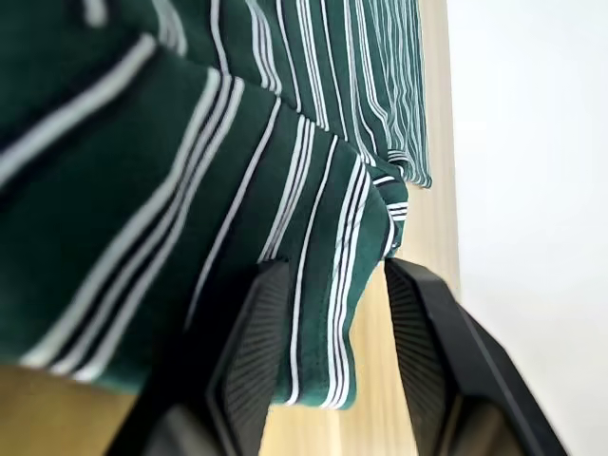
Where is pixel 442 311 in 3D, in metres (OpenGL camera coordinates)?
(0.029, -0.015, -0.065)

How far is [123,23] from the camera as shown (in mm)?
69

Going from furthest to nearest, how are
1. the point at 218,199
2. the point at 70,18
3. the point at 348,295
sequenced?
the point at 348,295
the point at 218,199
the point at 70,18

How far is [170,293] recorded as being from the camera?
78mm

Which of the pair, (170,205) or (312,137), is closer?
(170,205)

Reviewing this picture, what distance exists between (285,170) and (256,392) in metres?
0.074

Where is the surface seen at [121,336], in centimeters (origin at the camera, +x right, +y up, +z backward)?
(-4.5, -2.1, -6.8)

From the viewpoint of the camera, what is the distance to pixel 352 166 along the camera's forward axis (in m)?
0.137

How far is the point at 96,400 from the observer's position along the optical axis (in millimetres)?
69

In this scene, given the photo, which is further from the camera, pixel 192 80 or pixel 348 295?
pixel 348 295

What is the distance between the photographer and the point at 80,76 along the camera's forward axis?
0.064 m

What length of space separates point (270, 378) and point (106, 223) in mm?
57

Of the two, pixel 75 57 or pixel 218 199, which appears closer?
pixel 75 57

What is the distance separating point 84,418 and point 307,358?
7.2cm

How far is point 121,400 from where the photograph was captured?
0.238 ft

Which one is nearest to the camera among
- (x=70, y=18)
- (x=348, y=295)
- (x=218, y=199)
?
(x=70, y=18)

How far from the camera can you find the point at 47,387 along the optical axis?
6.4 cm

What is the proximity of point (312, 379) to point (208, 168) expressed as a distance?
0.290 ft

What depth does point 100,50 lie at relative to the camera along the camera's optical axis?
0.066 metres

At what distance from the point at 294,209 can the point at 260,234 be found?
20 millimetres

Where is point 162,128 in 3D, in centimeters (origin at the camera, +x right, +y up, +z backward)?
(-4.0, 3.2, -7.7)

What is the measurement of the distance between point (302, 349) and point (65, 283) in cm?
8.0

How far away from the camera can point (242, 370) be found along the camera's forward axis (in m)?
0.063
